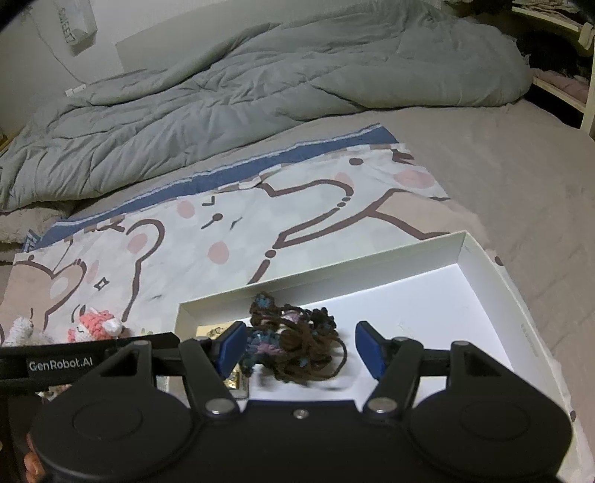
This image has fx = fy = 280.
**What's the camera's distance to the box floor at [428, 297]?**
approximately 10.5 in

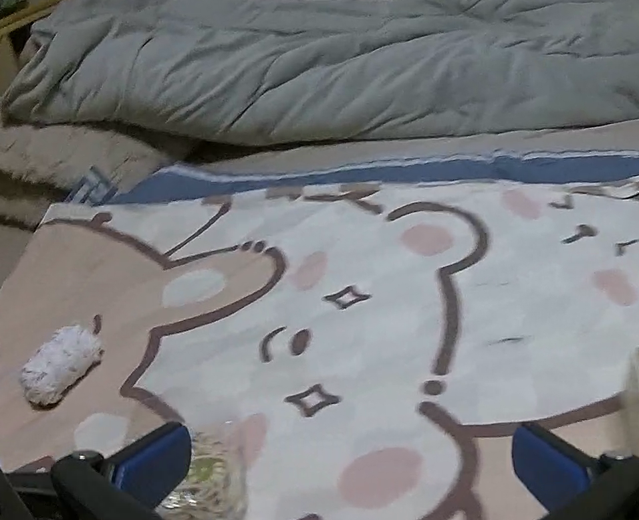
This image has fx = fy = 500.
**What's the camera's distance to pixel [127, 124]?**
approximately 27.5 in

